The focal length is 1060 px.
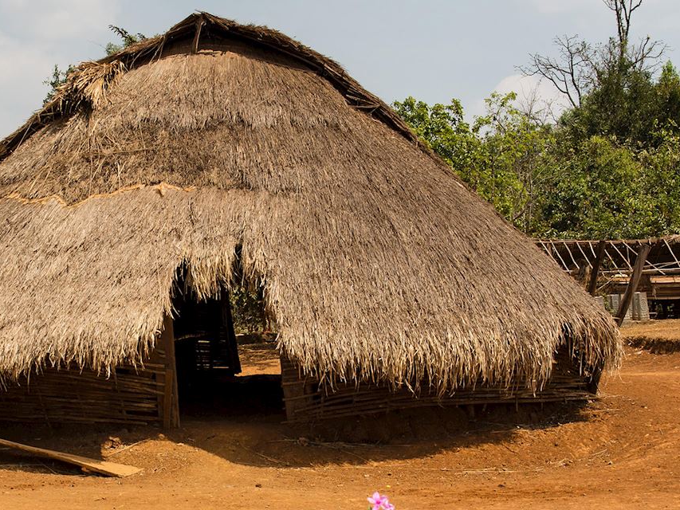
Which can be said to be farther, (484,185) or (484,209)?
(484,185)

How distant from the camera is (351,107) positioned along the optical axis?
13.6 meters

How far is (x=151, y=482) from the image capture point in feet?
28.7

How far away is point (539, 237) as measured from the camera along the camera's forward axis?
25636 millimetres

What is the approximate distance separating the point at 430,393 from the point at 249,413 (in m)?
2.45

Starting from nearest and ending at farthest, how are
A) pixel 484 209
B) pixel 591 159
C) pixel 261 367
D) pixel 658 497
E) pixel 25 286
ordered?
pixel 658 497 < pixel 25 286 < pixel 484 209 < pixel 261 367 < pixel 591 159

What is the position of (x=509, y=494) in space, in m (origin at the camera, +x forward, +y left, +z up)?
(8.21, -1.29, -1.83)

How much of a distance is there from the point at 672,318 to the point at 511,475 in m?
13.3

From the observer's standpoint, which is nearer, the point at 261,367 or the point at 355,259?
the point at 355,259

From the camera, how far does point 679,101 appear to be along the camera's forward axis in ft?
119

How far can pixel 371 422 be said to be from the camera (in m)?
10.4

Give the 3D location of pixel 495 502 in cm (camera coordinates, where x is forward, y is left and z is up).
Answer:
(788, -113, -181)

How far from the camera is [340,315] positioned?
9.54 m

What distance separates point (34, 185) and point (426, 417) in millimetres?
5009

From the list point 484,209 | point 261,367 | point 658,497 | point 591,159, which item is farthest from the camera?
point 591,159

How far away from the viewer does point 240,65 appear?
13249mm

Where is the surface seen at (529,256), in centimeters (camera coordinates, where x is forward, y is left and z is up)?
(1146, -201, -2)

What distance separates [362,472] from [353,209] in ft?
9.56

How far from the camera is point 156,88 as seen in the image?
42.0ft

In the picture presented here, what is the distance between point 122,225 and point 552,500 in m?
5.01

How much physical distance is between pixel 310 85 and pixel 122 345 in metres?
5.43

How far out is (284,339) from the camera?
9.25 meters
